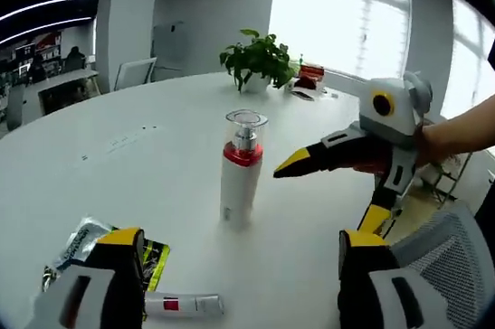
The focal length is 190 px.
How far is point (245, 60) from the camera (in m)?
0.860
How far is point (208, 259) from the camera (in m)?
0.216
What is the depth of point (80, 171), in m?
0.309
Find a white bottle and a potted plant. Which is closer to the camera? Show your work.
White bottle: pixel (243, 147), depth ≈ 20.5 cm
Potted plant: pixel (256, 63), depth ≈ 82.7 cm
Comparison: 20.5 < 82.7
Closer to the camera: white bottle
